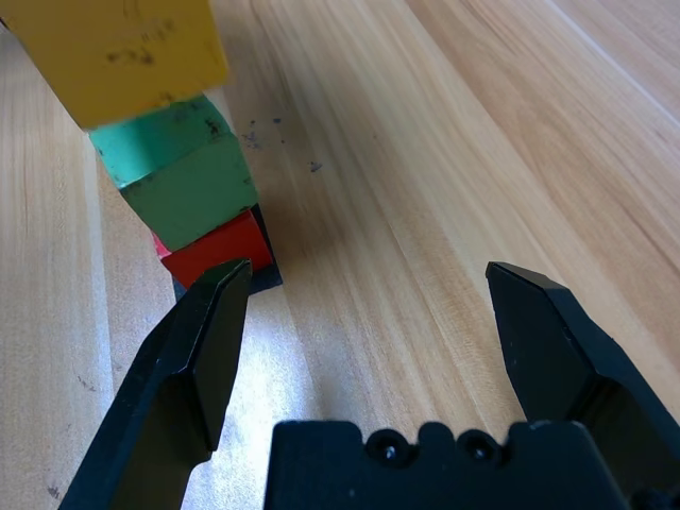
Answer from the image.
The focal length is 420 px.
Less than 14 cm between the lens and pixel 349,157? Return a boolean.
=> false
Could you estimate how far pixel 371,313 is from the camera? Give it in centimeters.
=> 18.7 cm
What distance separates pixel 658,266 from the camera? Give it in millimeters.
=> 182 mm
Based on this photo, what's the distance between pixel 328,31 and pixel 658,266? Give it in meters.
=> 0.242 m
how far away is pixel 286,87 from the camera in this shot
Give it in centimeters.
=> 26.5 cm
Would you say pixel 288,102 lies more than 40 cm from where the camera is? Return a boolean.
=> false
